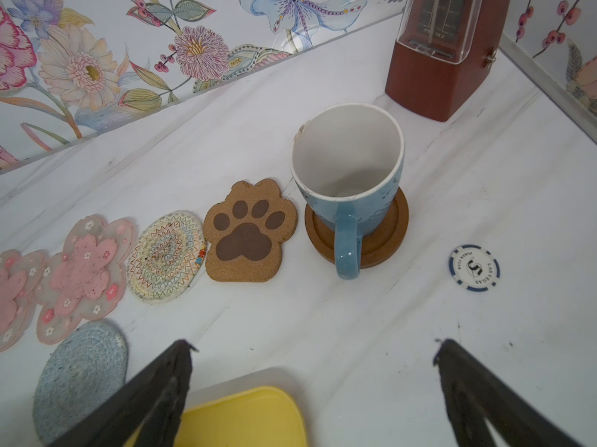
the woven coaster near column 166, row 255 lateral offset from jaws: 172 millimetres left
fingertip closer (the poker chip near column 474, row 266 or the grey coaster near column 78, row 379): the poker chip
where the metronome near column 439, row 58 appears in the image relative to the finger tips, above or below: above
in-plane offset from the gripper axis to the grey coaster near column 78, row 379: 241 millimetres left and 179 millimetres down
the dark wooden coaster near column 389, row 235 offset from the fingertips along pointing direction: 150 millimetres
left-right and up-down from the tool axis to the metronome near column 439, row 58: 136 millimetres right and 103 millimetres up
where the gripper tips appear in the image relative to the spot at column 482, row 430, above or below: above
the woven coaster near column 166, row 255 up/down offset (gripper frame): 95 millimetres down
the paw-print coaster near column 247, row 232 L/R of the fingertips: left
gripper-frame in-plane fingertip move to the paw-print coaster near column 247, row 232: 72 millimetres left and 65 millimetres down
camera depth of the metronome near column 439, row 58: 258 millimetres
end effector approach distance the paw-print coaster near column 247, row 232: 190 millimetres
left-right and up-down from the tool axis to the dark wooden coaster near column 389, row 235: 80 millimetres right and 46 millimetres down
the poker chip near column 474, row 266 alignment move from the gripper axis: 151 millimetres right and 58 millimetres down
